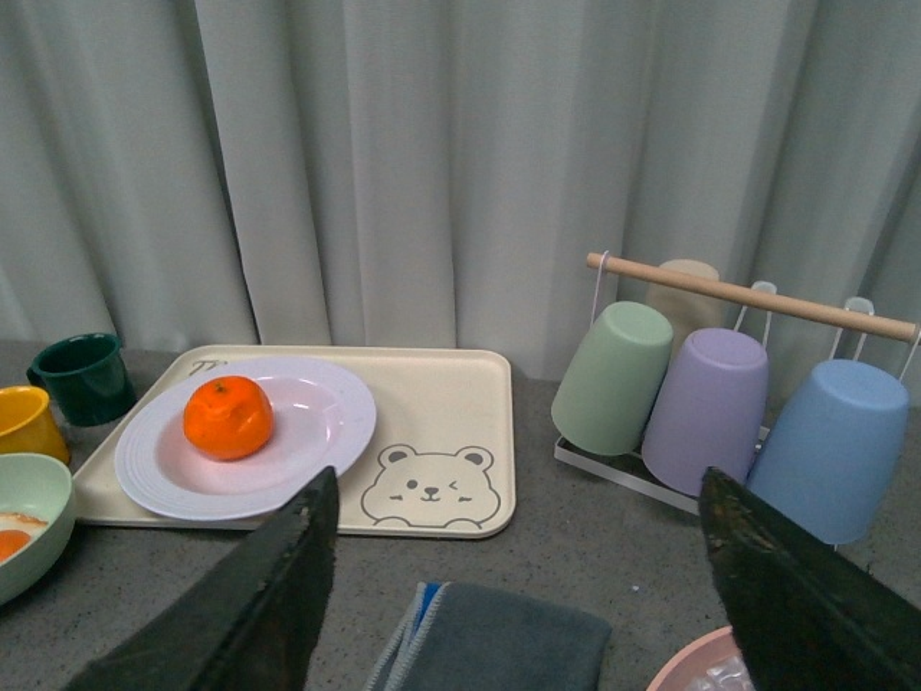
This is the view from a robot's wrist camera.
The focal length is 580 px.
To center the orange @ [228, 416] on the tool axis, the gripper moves 21.0 cm left and 22.5 cm down.
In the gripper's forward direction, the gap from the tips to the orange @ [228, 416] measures 32.2 cm.
